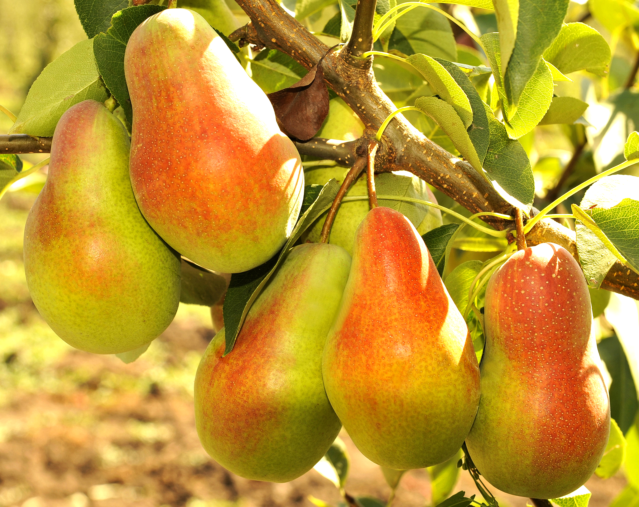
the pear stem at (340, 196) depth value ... 14.0 inches.
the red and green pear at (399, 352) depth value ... 12.2 inches.
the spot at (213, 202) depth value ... 12.4 inches.
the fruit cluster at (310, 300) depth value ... 13.7 inches.
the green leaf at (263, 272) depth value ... 14.3 inches.
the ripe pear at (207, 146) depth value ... 12.4 inches.
